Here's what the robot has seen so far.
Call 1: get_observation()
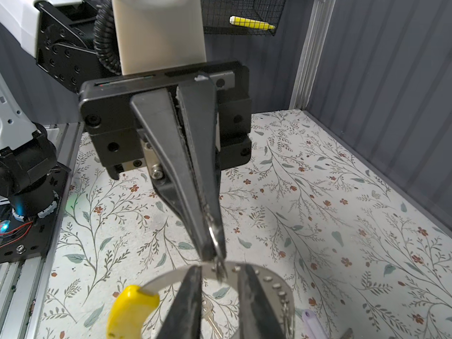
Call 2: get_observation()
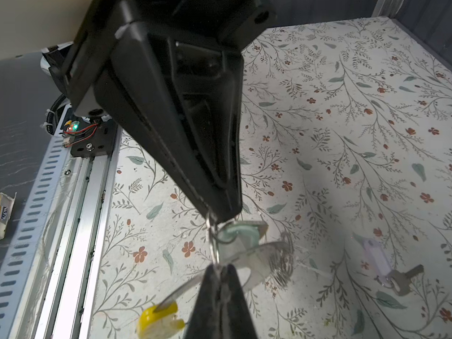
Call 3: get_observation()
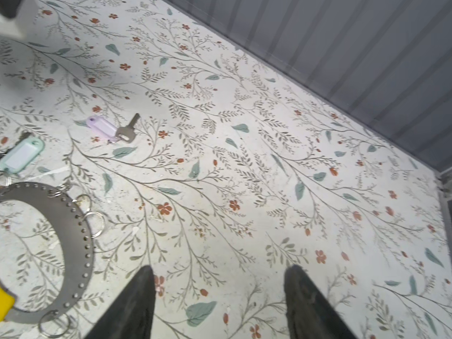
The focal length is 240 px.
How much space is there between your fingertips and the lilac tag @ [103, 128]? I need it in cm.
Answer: about 28.3 centimetres
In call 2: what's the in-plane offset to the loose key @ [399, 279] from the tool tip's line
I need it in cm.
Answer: 21.8 centimetres right / 18.5 centimetres down
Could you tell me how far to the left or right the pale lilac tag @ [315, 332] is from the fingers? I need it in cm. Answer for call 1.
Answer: 13.1 centimetres right
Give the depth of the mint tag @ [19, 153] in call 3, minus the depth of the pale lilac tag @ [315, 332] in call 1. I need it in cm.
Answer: -5.9 centimetres
